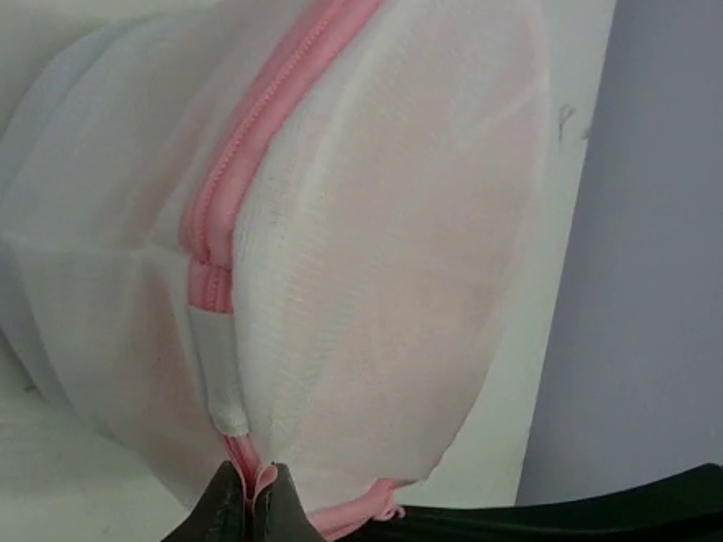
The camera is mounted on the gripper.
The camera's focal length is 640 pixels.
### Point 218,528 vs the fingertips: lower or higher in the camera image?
lower

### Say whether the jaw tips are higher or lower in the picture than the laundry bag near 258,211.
lower

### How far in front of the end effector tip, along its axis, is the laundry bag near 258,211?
1.5 cm

